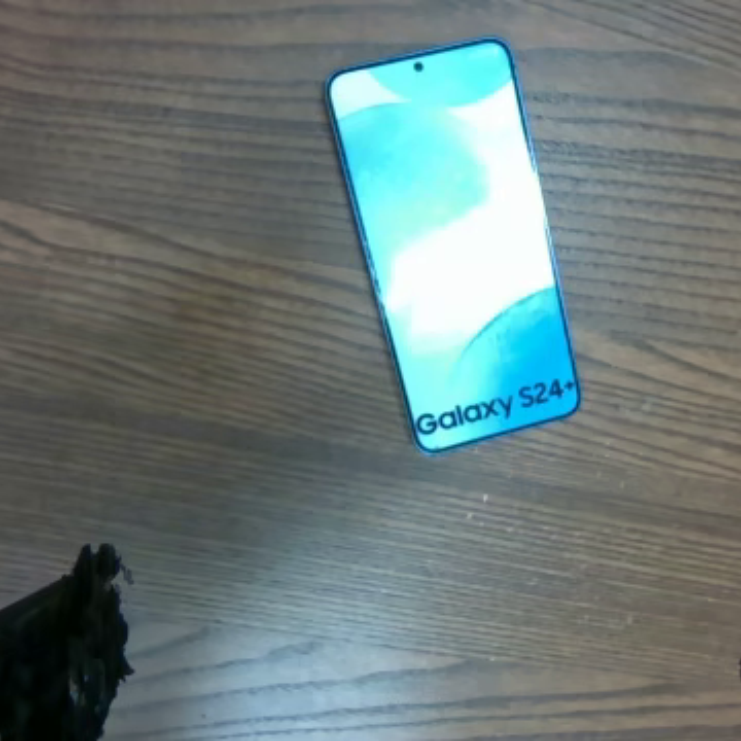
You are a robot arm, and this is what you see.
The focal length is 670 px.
how far forward must the claw go to be level with the phone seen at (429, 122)
(a) 0.207 m (b) 0.114 m (c) 0.062 m (d) 0.034 m
Answer: a
Left/right offset of the phone with respect to the end effector, in m?
Answer: left 0.007 m
Vertical misalignment, gripper frame, to the phone: how much and which way?
(a) down 0.045 m (b) up 0.045 m
Answer: b
